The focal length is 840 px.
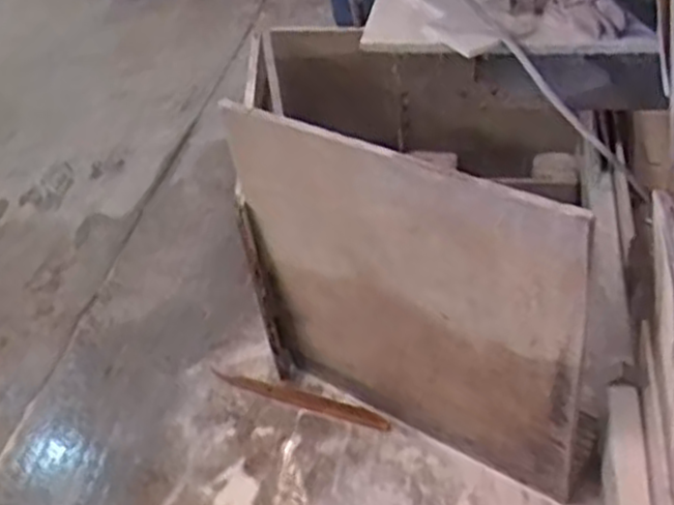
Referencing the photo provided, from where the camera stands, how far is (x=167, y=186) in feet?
6.444

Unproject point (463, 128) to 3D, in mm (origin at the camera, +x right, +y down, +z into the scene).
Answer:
(259, -254, 1693)

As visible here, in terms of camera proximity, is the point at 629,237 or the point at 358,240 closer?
the point at 358,240

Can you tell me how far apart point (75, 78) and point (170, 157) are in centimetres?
41.7

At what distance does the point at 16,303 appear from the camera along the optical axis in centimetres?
172.0

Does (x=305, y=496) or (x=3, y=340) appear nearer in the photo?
(x=305, y=496)

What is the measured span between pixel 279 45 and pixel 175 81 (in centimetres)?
64.5

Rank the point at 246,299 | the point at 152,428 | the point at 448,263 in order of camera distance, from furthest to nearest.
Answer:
the point at 246,299 → the point at 152,428 → the point at 448,263

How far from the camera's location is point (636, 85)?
107.5cm

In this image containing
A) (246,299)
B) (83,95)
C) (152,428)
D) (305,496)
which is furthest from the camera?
(83,95)

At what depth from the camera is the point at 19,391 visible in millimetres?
1562

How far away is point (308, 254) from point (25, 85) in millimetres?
1264

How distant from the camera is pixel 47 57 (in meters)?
2.255

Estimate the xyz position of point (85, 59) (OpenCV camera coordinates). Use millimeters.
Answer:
(-673, -518, 2282)

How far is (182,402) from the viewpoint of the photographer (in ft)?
4.951

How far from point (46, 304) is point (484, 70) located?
1.059 metres

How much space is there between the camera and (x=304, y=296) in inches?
52.47

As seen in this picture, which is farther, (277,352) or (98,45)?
(98,45)

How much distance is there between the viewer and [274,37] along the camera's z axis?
65.59 inches

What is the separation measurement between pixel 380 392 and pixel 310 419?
0.136 m

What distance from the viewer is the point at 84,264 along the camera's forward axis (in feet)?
5.878

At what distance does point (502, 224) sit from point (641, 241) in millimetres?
655

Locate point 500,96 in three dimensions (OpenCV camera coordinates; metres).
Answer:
(0.220, -0.210, 1.108)
